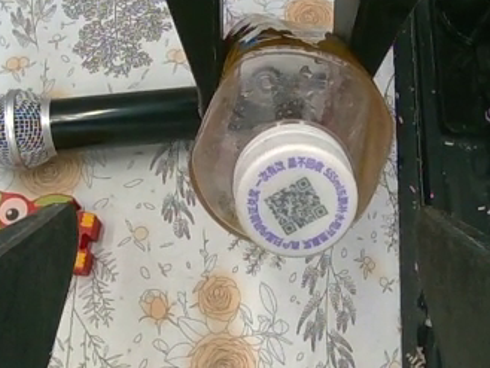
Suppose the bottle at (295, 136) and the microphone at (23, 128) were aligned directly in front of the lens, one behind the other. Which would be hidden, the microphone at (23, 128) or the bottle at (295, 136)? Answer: The microphone.
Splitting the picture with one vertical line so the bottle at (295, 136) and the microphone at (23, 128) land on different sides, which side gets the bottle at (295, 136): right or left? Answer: Right.
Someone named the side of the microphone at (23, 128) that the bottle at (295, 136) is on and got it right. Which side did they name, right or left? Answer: Right.
